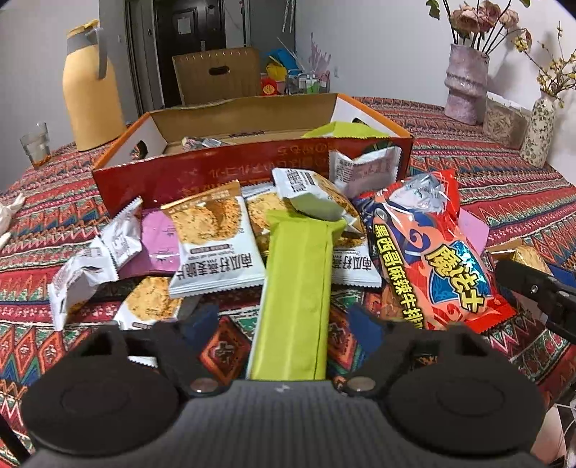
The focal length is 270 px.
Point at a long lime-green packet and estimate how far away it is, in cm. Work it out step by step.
Position in the image: (299, 284)
Opposite edges: (263, 287), (330, 295)
Size in pixels = sqrt((330 - 263)^2 + (295 - 287)^2) = 67 px
Actual size ≈ 3.7 cm
Distance = focal length * actual size / size in pixels = 270 * 3.7 / 67 = 14.9 cm
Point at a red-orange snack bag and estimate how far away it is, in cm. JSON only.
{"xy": [436, 252], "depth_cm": 16.9}
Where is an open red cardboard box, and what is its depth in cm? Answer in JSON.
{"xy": [202, 173], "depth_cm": 22.9}
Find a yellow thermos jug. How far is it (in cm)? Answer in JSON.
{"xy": [90, 90], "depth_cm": 40.5}
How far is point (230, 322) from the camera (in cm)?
17.0
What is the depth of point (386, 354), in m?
0.07
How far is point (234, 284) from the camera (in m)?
0.16
